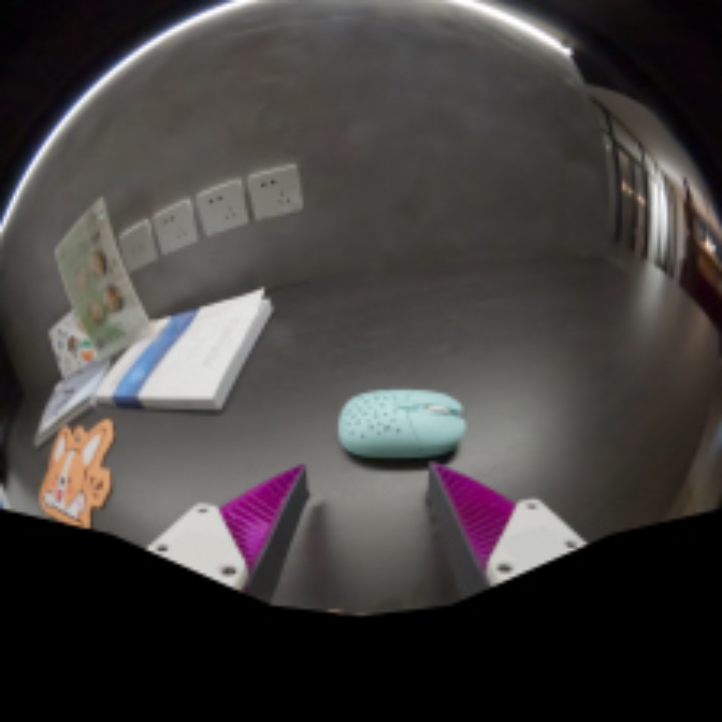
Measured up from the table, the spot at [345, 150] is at 24.4 centimeters.
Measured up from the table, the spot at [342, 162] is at 22.3 centimeters.
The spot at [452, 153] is 23.3 centimeters above the table.
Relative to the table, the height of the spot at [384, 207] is 12.5 centimeters.
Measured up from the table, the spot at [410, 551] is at 0.0 centimeters.
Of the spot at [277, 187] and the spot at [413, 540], the spot at [277, 187] is higher.
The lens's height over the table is 19.9 centimeters.
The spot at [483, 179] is 18.1 centimeters above the table.
